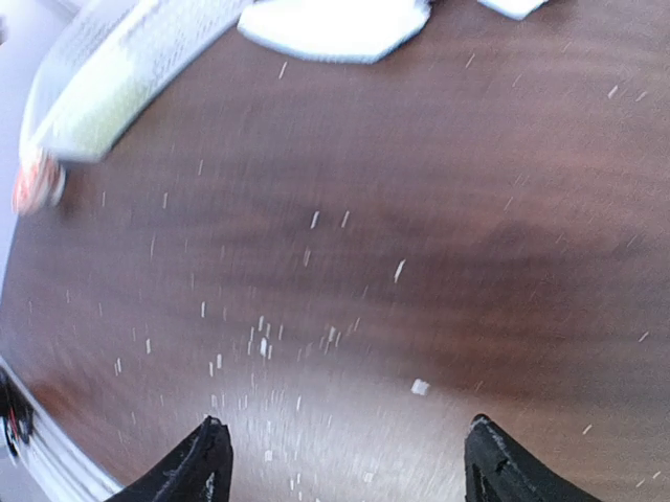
Prompt: Looking at this photo, would you say the surface at (461,53) is nearer to the camera than the surface at (600,373)? Write 1 for yes and 0 for no.
Response: 0

Prompt: Could you estimate how far the surface at (142,222) is from the camera? (in millimetres)
Response: 303 mm

Prompt: Estimate depth: the surface at (304,288). (in millimetres)
Response: 225 mm

Prompt: What is the distance between the camera and the surface at (478,424)? (in millimetres)
Response: 85 mm

Prompt: How much distance separates the camera from the surface at (521,152)? (in millimetres)
Response: 194 mm

Prompt: Tell me how far into the scene the surface at (510,46) sits, measured from the camera. (in millimetres)
Response: 212 mm

